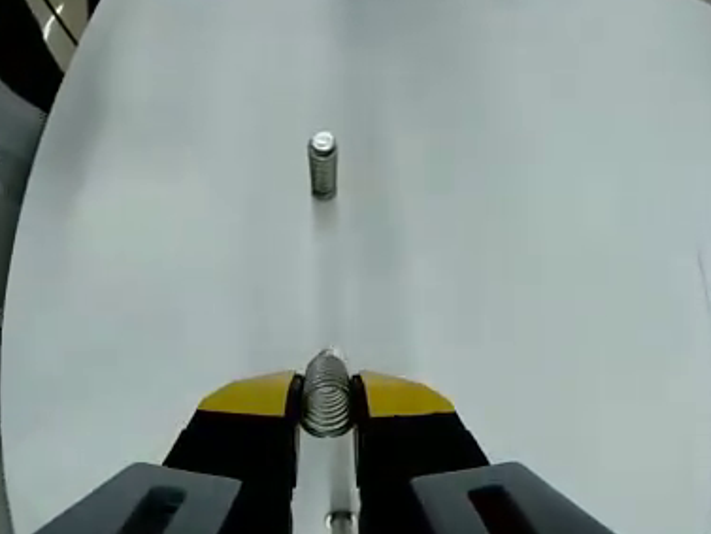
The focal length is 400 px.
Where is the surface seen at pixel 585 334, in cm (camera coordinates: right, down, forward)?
(15.6, 5.1, 23.8)

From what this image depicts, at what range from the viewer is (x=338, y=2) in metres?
0.306

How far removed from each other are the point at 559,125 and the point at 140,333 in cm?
34.3

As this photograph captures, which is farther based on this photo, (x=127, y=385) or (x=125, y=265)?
(x=125, y=265)

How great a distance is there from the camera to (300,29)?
0.293 metres

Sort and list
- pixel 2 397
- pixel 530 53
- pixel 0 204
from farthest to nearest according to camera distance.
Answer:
pixel 530 53, pixel 0 204, pixel 2 397

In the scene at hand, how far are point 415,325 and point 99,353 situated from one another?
0.650 ft

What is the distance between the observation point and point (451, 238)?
250 mm

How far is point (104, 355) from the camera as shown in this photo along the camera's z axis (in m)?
0.213

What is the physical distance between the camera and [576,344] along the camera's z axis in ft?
0.774

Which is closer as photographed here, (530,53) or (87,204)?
(87,204)

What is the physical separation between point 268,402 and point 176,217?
0.606ft

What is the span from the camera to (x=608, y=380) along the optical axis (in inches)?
9.06

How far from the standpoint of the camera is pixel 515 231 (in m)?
0.255

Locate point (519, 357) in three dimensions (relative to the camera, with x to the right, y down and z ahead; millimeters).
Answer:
(102, 59, 232)

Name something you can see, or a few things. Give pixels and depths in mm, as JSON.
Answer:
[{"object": "spring", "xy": [327, 395], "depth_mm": 114}]

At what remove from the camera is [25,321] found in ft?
0.691

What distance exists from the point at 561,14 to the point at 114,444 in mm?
551
